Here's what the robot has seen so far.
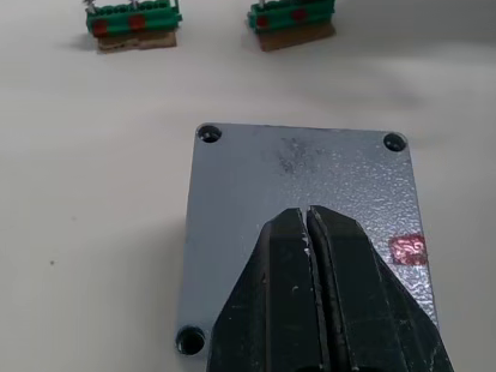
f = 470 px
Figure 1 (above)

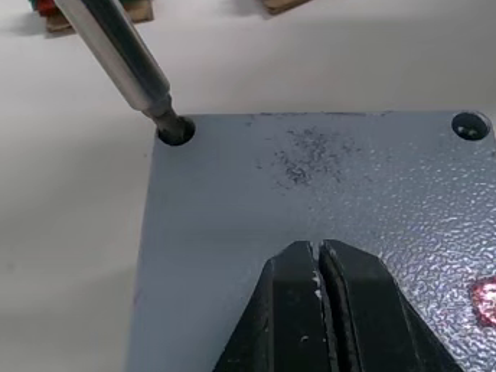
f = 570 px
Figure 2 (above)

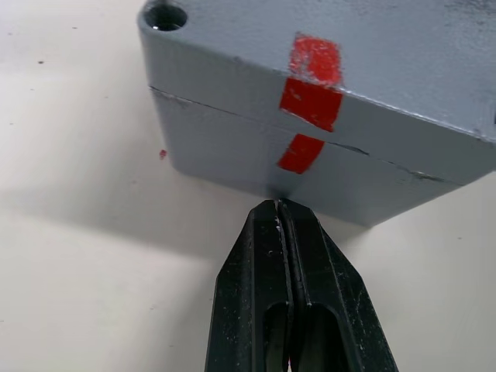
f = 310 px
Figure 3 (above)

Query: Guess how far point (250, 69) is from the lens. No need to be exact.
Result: 53mm
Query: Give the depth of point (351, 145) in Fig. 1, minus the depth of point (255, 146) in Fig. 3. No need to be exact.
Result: 80mm
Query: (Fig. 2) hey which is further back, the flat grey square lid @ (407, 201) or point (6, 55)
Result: Point (6, 55)
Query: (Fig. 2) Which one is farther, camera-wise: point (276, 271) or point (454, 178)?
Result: Point (454, 178)
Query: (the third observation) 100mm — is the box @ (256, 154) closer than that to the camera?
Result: Yes
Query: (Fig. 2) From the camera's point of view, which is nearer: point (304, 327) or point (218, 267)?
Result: Point (304, 327)
